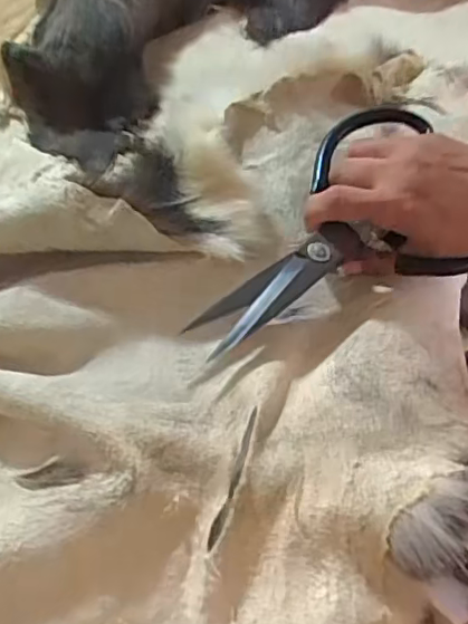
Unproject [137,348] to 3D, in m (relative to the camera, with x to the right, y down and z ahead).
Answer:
(-0.053, 0.020, 0.367)

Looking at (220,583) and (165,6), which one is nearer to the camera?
(220,583)

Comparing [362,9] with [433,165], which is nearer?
[433,165]

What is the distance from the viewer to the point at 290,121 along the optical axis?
450mm

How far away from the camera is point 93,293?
37.3cm

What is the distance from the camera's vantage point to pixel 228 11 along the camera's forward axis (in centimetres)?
56.8

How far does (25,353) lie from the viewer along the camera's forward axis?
1.150ft

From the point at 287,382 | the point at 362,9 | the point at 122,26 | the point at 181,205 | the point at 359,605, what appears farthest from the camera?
the point at 362,9

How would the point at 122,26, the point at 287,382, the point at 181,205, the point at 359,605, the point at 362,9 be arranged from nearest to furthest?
the point at 359,605 < the point at 287,382 < the point at 181,205 < the point at 122,26 < the point at 362,9

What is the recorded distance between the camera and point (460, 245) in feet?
1.207

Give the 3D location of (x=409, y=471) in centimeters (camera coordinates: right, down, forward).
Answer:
(8.1, 7.4, 30.6)

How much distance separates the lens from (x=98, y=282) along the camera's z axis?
0.376 meters

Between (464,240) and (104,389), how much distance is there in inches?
8.37

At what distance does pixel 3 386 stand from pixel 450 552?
22.0 centimetres

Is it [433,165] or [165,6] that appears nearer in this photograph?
[433,165]

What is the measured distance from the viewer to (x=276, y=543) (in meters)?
0.305

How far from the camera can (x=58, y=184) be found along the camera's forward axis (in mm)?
369

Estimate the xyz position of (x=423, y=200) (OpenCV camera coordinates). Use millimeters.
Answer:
(104, -61, 358)

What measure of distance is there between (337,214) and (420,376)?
0.333 ft

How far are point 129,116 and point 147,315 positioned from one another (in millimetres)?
191

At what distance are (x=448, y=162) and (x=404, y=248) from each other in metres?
0.054

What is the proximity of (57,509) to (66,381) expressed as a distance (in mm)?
68

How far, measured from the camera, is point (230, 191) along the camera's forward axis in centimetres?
39.9
